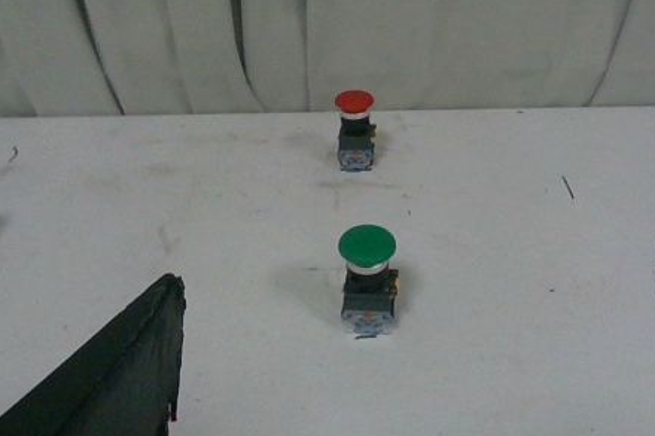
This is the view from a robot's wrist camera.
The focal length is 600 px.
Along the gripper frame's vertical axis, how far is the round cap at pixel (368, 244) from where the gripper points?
down: 19 centimeters

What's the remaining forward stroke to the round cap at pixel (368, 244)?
23 centimeters

